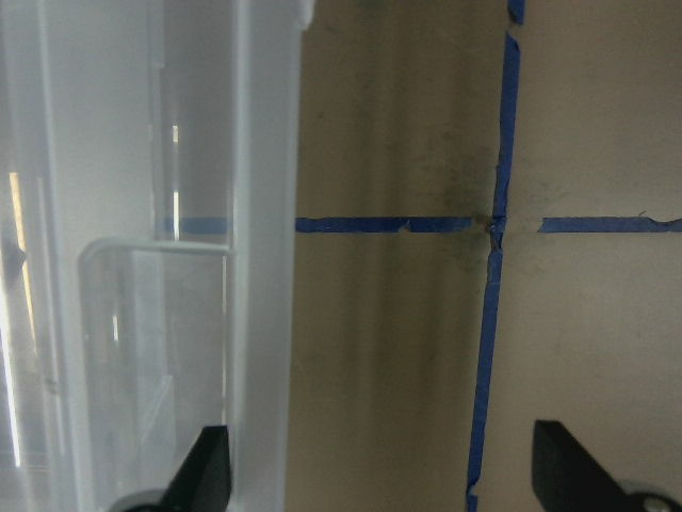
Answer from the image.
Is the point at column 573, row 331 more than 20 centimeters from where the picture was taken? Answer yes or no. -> yes
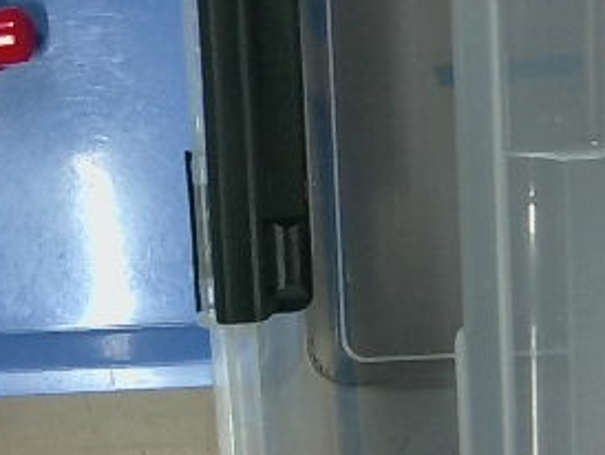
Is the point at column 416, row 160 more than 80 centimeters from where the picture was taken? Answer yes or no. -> no
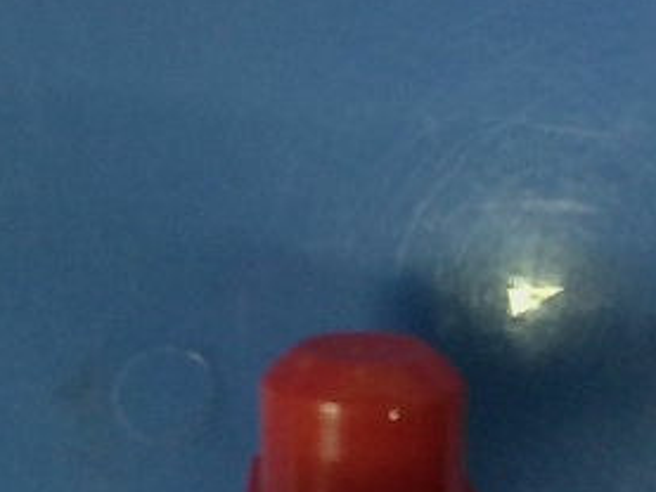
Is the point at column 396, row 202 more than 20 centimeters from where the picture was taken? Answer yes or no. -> no
